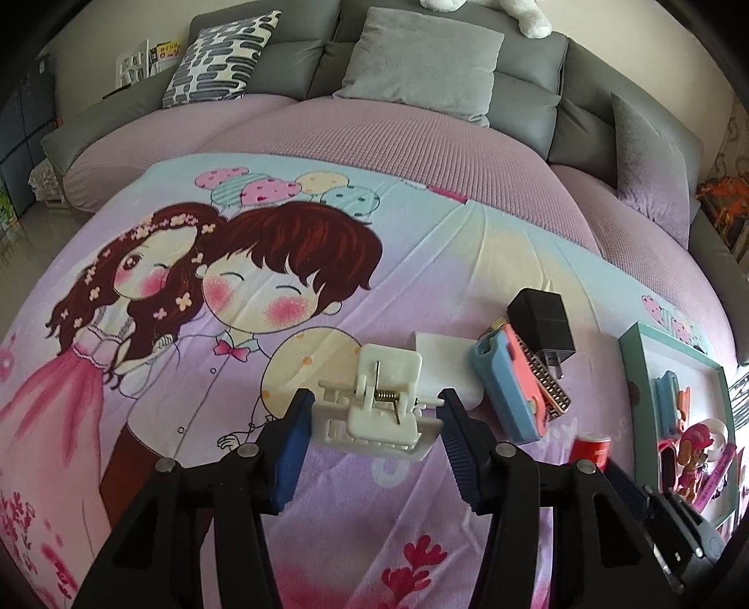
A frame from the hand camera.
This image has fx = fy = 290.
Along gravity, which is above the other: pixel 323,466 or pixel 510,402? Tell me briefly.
Pixel 510,402 is higher.
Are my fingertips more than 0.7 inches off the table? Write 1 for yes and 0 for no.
1
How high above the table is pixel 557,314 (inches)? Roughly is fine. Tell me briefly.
It's 1 inch up.
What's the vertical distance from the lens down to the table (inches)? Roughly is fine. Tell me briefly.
The camera is at 6 inches.
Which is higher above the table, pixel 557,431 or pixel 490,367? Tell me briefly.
Pixel 490,367 is higher.
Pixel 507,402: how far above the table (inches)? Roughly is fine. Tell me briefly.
Its height is 1 inch.
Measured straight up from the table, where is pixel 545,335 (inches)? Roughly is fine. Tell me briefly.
Its height is 1 inch.
